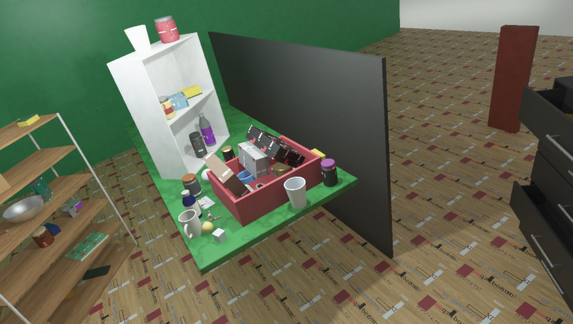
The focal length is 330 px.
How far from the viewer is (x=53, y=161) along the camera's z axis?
1694 millimetres

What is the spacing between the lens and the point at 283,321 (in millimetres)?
1548

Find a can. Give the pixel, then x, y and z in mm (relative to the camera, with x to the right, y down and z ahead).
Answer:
[281,169], at (-21, 30, 1380)

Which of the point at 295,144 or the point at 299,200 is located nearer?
the point at 299,200

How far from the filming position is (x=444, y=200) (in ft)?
6.598

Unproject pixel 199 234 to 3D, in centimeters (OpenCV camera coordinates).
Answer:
(-33.0, 27.6, 125.2)

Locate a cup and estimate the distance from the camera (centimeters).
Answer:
(139,38), 139.3 centimeters

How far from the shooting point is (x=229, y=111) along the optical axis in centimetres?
230.8

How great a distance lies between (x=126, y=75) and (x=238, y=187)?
0.688 metres

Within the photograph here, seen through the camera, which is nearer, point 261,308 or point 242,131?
point 261,308

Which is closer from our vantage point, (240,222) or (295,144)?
(240,222)

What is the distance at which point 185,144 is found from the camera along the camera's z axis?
6.087 feet

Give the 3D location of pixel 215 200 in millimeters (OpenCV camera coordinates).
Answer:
(-310, 169, 1429)

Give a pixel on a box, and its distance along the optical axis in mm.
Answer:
[274,147], 1271 mm

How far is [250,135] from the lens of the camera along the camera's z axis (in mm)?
1379

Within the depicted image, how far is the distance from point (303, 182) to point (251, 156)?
236 mm

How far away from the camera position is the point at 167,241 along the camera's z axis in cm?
219.9

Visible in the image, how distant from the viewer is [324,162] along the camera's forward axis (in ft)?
4.335

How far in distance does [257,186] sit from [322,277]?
2.278 ft

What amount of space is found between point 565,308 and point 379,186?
0.883m

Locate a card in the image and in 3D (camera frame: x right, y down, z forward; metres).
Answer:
[205,202], at (-0.351, 0.177, 1.429)
